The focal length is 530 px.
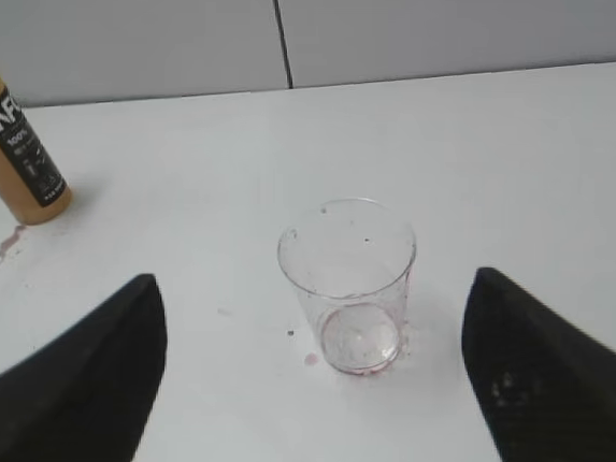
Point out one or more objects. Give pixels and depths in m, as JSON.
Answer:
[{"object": "cup", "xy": [347, 285], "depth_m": 0.363}]

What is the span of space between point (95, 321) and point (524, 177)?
38.1 centimetres

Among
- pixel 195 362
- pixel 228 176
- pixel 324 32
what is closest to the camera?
pixel 195 362

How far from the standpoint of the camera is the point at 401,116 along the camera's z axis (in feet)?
1.597

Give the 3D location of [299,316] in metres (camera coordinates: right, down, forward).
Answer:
(-0.006, 0.057, 0.355)

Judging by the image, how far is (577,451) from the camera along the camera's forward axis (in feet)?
0.254

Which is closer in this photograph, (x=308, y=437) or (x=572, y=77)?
(x=308, y=437)

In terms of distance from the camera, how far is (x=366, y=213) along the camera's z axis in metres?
0.299

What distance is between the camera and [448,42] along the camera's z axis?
511 millimetres

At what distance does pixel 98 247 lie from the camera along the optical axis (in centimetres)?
42.7

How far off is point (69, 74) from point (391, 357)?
0.457 meters

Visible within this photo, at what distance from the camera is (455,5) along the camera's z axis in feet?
1.587

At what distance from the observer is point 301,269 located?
12.08 inches

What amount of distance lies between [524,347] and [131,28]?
522mm

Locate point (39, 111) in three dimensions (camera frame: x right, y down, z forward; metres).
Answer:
(-0.294, -0.132, 0.584)

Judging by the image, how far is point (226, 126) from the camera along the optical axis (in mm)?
516

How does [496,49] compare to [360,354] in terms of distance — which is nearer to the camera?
[360,354]

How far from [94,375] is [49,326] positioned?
33.1cm
